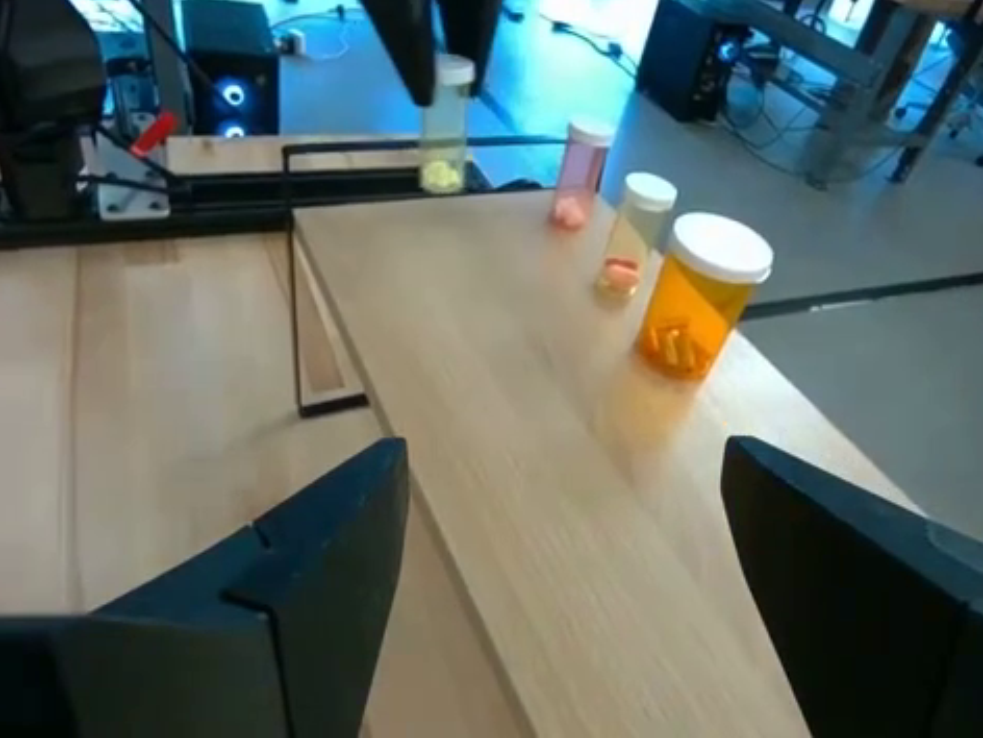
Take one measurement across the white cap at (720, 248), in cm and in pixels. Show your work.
Physical size ~ 4.4 cm
Opposite edges: (672, 232), (771, 265)
Size in the image = sqrt((771 - 672)**2 + (265 - 232)**2) = 104 px
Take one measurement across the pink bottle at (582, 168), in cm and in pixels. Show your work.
Physical size ~ 6.3 cm
Opposite edges: (568, 230), (593, 122)
Size in the image = sqrt((593 - 568)**2 + (230 - 122)**2) = 111 px
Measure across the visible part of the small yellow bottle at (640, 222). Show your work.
Physical size ~ 6.5 cm
Opposite edges: (618, 297), (654, 175)
Size in the image = sqrt((654 - 618)**2 + (297 - 175)**2) = 127 px
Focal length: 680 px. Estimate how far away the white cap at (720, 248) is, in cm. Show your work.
Distance from the camera = focal length * physical size / size in the image = 680 * 4.4 / 104 = 28.8 cm
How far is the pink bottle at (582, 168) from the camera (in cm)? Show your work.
Distance from the camera = focal length * physical size / size in the image = 680 * 6.3 / 111 = 38.6 cm
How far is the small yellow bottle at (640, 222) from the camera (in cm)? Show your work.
Distance from the camera = focal length * physical size / size in the image = 680 * 6.5 / 127 = 34.8 cm
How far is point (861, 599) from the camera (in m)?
0.07
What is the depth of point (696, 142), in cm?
307.9
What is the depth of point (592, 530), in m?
0.24
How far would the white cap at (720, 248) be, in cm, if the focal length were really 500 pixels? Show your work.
Distance from the camera = focal length * physical size / size in the image = 500 * 4.4 / 104 = 21.2 cm
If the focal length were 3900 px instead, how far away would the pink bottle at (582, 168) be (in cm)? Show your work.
Distance from the camera = focal length * physical size / size in the image = 3900 * 6.3 / 111 = 221.4 cm
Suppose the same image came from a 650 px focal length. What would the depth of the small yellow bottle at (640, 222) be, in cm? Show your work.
Distance from the camera = focal length * physical size / size in the image = 650 * 6.5 / 127 = 33.3 cm
